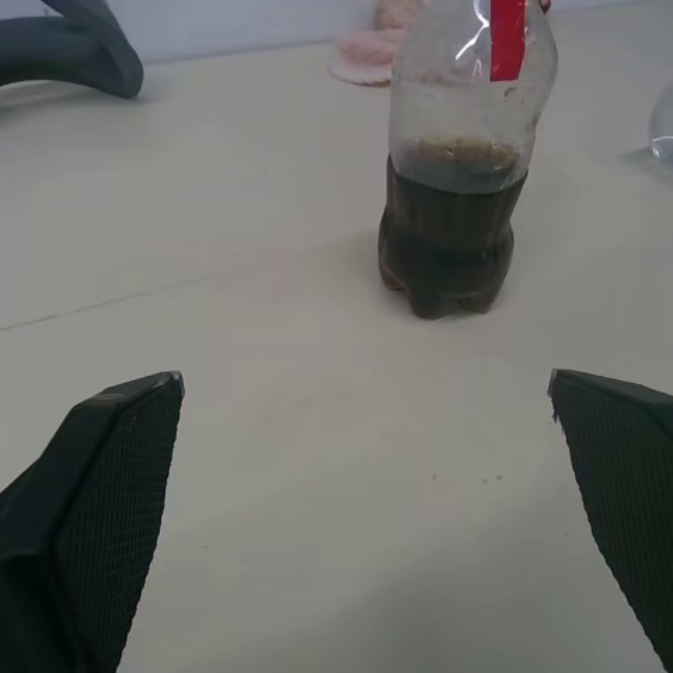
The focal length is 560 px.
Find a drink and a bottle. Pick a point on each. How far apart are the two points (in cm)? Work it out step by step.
Drink: pixel (445, 239), depth ≈ 23.2 cm
Bottle: pixel (477, 59), depth ≈ 19.5 cm
Gap across the image ≈ 5.8 cm
Depth gap = 23.2 - 19.5 = 3.7 cm
Distance = √(gap across the image² + depth gap²) = √(5.8² + 3.7²) = 6.9 cm
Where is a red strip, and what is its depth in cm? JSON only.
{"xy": [511, 38], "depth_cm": 18.9}
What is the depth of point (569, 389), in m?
0.10
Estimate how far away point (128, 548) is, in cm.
7.4
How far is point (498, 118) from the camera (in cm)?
20.6
